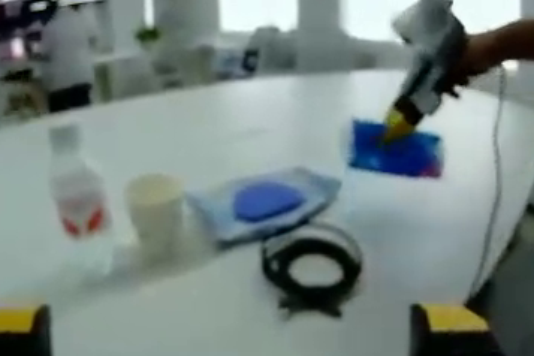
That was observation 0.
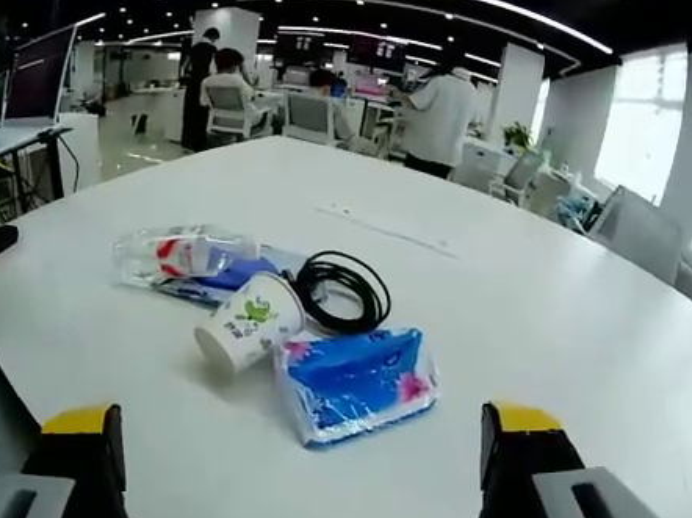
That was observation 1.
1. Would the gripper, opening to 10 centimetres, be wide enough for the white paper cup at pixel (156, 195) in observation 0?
Yes
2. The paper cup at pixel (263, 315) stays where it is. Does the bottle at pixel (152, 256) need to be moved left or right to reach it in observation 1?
Right
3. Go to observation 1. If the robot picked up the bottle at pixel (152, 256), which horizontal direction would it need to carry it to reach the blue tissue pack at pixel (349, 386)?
Right
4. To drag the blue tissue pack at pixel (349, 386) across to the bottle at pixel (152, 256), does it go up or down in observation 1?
Up
